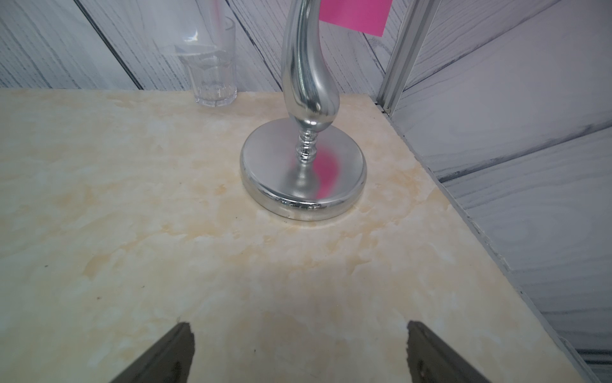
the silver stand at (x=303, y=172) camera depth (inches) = 9
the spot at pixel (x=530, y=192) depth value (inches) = 10
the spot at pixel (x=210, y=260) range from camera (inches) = 7
